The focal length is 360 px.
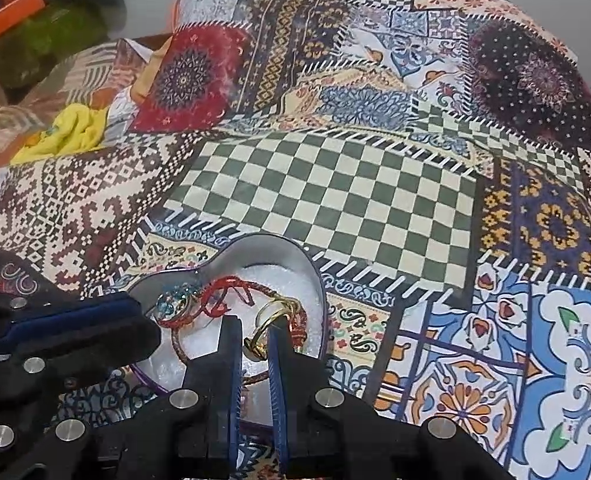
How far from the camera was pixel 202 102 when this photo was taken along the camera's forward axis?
495mm

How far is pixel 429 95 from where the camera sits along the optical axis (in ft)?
1.46

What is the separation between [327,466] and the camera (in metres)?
0.07

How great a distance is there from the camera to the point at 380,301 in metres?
0.20

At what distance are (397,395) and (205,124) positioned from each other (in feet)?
1.42

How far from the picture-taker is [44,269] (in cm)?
22.3

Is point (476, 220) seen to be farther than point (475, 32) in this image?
No

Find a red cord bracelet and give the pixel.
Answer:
[233, 288]

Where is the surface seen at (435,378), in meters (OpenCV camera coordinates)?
(0.072, 0.069, 0.165)

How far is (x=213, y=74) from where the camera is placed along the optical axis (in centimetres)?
49.5

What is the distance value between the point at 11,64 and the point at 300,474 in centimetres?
182.8

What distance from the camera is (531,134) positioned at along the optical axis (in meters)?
0.42

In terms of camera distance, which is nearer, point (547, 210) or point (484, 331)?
point (484, 331)

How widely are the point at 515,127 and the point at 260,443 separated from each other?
49.1 centimetres

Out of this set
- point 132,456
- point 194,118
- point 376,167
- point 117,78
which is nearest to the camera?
point 132,456

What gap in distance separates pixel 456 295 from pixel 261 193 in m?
0.14

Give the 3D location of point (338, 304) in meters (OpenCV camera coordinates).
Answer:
(0.024, 0.035, 0.198)

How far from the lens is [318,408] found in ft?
0.25
